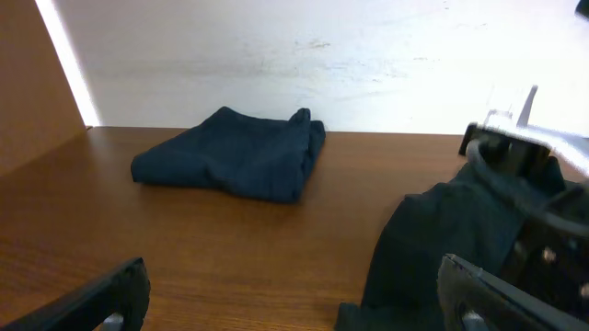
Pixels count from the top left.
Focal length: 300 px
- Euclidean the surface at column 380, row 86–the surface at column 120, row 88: 555 millimeters
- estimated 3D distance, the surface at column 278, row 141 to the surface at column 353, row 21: 252 millimeters
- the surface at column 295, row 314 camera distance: 268 millimeters
